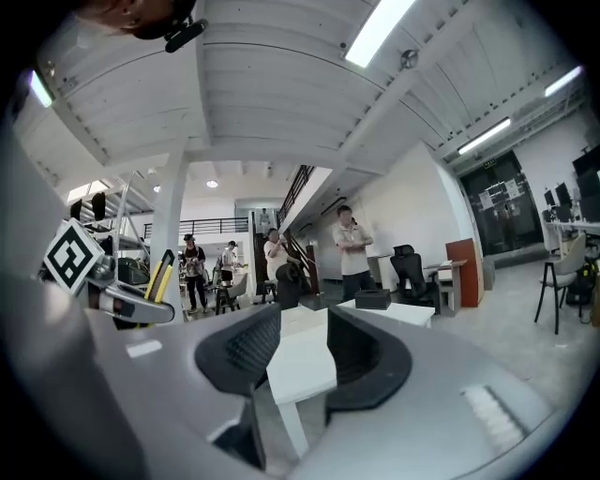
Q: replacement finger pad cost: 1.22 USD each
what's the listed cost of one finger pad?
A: 1.22 USD
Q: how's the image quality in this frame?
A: Wide fisheye view, dark corners, a bit soft
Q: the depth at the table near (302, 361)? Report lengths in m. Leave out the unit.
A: 0.39
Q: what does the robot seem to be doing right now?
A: Nothing clear, gripper looks empty
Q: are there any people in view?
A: Yes, several people are in the background.
